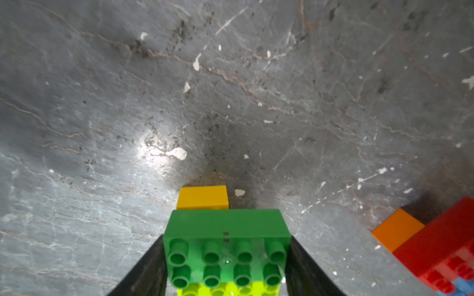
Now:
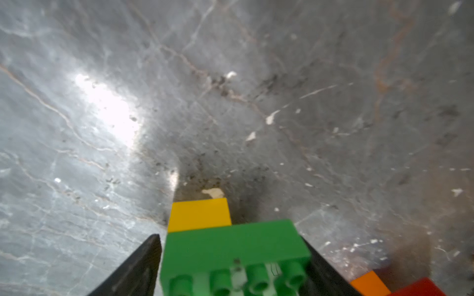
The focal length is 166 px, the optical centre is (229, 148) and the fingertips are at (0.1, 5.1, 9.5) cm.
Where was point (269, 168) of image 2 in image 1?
[218, 114]
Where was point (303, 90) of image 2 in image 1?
[214, 25]
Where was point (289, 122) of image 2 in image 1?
[216, 62]
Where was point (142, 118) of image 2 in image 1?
[90, 99]
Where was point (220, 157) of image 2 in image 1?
[167, 115]
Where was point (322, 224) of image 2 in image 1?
[305, 162]
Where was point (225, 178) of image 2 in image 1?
[181, 136]
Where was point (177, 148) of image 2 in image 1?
[128, 118]
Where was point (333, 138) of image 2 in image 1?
[270, 63]
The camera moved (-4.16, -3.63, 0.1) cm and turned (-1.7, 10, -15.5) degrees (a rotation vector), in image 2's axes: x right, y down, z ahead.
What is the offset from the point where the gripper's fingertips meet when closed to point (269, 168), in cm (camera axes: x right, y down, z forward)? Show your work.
Same point in image 1: (218, 114)
Lens distortion: small
Corrected for the turn = (218, 114) rotated by (1.7, -10, 15.5) degrees = (199, 102)
Shift in x = 199 - 269 = -70 px
Pixels from centre = 199 - 229 = -30 px
Depth = (focal length * move right - pixels from centre * move ahead) / shift = (166 * (-4.16) - (-30) * 0.1) / (-70) = (-690.56 - (-3)) / (-70) = -687.56 / (-70) = 9.8 cm
Right of the camera = (x - centre x) * depth / focal length = (269 - 229) * 9.8 / 166 = 2.4 cm
Down from the camera = (y - centre y) * depth / focal length = (168 - 148) * 9.8 / 166 = 1.2 cm
Offset = (right, down, depth) - fingertips = (2.4, 1.2, 9.8) - (0.1, 5.1, 9.5) = (2.3, -3.9, 0.3) cm
If I closed now, would that point be between the fingertips? no
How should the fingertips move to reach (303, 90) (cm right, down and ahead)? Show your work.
Same point in image 1: (214, 25)
Lens distortion: small
Corrected for the turn = (214, 25) rotated by (1.7, -10, 15.5) degrees = (220, 12)
Shift in x = 220 - 303 = -83 px
Pixels from centre = 220 - 229 = -9 px
Depth = (focal length * move right - pixels from centre * move ahead) / shift = (166 * (-4.16) - (-9) * 0.1) / (-83) = (-690.56 - (-0.9)) / (-83) = -689.66 / (-83) = 8.3 cm
Right of the camera ~ 3.7 cm
Down from the camera ~ -2.7 cm
Offset = (right, down, depth) - fingertips = (3.7, -2.7, 8.3) - (0.1, 5.1, 9.5) = (3.6, -7.8, -1.2) cm
If I closed now, would that point be between the fingertips? no
